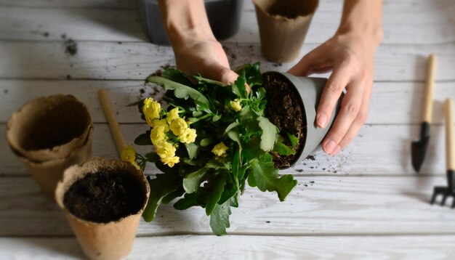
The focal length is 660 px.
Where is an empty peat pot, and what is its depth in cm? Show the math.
Location: (51, 137)
Endpoints: (43, 192), (63, 95)
Size in pixels = √((63 − 43)² + (192 − 95)²) = 99 px
Physical size ≈ 13.3 cm
Depth = focal length × physical size / size in pixels = 660 × 13.3 / 99 = 88.7 cm
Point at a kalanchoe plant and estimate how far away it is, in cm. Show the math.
Location: (211, 144)
Endpoints: (152, 76), (280, 200)
Size in pixels = √((280 − 152)² + (200 − 76)²) = 178 px
Physical size ≈ 22.5 cm
Depth = focal length × physical size / size in pixels = 660 × 22.5 / 178 = 83.4 cm
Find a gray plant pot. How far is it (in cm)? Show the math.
Location: (309, 108)
Endpoints: (304, 77), (315, 149)
Size in pixels = √((315 − 304)² + (149 − 77)²) = 73 px
Physical size ≈ 10.0 cm
Depth = focal length × physical size / size in pixels = 660 × 10.0 / 73 = 90.4 cm
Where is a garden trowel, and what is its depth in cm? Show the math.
Location: (427, 115)
Endpoints: (416, 171), (434, 54)
Size in pixels = √((434 − 416)² + (171 − 54)²) = 118 px
Physical size ≈ 18.4 cm
Depth = focal length × physical size / size in pixels = 660 × 18.4 / 118 = 102.9 cm
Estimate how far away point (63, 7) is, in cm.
118.3
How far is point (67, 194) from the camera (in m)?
0.84
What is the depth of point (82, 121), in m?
0.90
